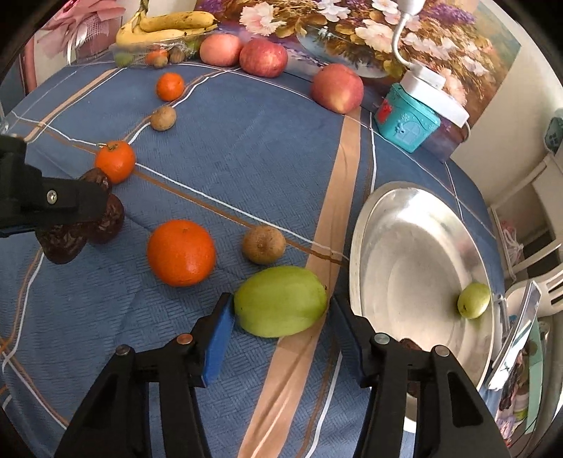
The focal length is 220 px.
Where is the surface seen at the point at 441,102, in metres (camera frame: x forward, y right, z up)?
(0.194, 0.229, 0.198)

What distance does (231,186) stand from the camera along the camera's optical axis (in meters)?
0.159

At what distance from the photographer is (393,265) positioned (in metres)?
0.171

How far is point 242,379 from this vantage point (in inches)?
4.17

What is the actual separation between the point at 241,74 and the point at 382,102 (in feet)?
0.751

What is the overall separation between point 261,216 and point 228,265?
0.044 metres

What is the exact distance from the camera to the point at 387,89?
0.268 meters

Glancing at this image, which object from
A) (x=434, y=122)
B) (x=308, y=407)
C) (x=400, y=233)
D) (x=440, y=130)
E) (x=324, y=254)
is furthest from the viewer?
(x=440, y=130)

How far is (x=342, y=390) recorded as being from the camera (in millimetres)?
116

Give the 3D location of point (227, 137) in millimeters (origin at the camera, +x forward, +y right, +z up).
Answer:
(180, -50, 97)

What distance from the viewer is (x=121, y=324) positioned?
0.320ft

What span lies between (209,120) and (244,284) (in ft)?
0.563

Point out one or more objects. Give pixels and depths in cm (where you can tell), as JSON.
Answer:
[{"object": "small green fruit", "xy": [473, 299]}, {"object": "silver plate", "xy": [383, 225], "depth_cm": 17.8}, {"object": "green mango", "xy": [279, 305], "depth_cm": 10.3}, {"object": "teal box", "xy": [406, 121], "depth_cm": 23.7}, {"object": "dried fruit", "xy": [410, 344]}]

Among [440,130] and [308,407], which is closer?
[308,407]

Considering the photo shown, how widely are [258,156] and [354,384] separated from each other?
0.196m

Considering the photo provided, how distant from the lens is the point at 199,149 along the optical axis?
166 millimetres

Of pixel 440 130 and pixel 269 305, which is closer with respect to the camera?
pixel 269 305

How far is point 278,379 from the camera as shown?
0.364 feet
